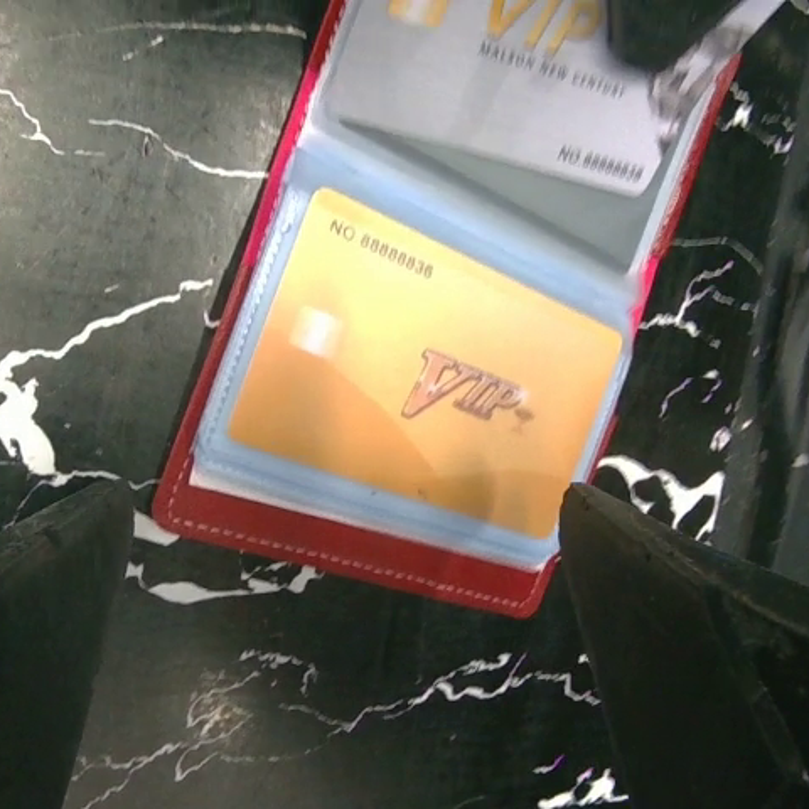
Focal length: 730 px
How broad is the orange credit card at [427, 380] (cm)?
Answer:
About 5.5 cm, judging by the image.
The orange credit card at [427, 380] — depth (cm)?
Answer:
It's 16.2 cm away.
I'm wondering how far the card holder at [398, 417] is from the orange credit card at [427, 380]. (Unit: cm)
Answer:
It's about 1.1 cm.
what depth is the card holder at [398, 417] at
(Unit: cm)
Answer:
Somewhere near 16.0 cm.
